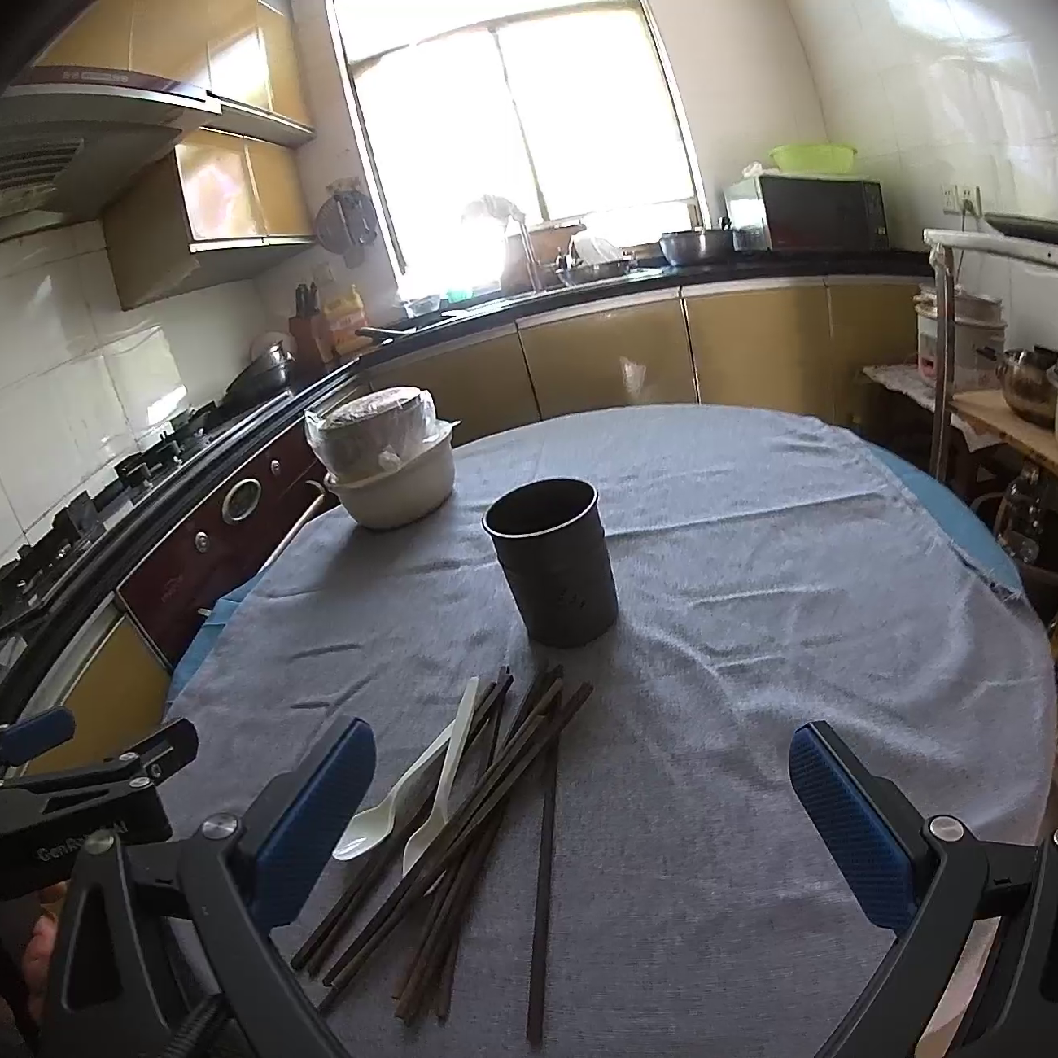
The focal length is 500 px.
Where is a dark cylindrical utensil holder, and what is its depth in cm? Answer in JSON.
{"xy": [549, 538], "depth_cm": 31.6}
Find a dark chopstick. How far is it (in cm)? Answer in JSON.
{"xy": [553, 751], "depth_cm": 29.7}
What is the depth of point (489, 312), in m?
1.136
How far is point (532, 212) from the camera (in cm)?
145.3
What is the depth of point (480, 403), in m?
1.250
